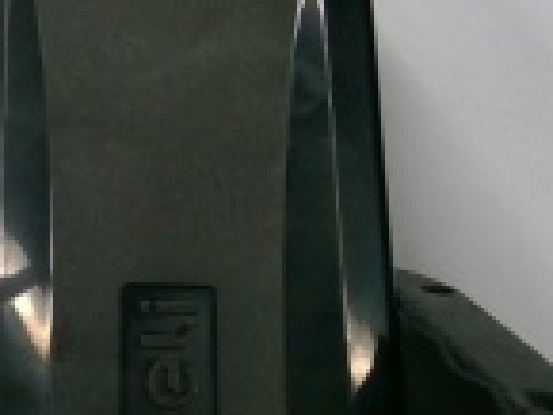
Depth to the glossy black plastic whiteboard eraser at (x=154, y=276), please. Use cm. Format: JSON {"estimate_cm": 7.7}
how much further is the spot at pixel (x=493, y=104) than the spot at pixel (x=379, y=336) from the cam
Use cm. Format: JSON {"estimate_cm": 6.5}
What's the distance to the spot at pixel (x=455, y=241) from the camera position in cm? Format: JSON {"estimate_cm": 13.7}
